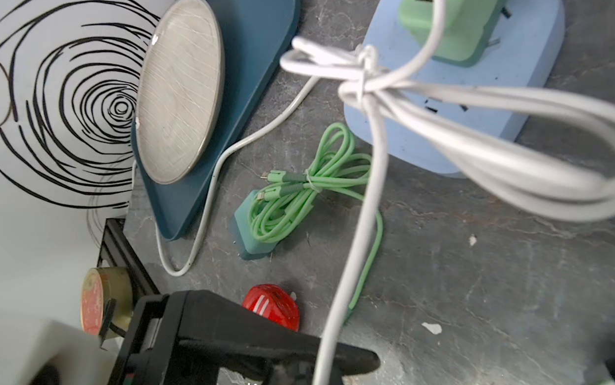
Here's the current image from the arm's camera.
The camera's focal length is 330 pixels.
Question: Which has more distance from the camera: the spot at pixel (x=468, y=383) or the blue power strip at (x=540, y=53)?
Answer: the spot at pixel (x=468, y=383)

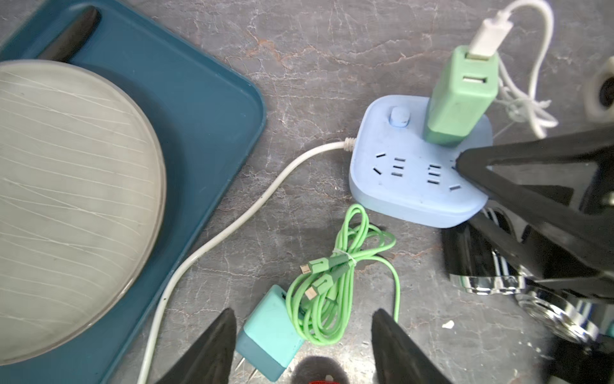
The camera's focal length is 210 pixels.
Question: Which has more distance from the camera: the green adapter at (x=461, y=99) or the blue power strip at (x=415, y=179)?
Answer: the blue power strip

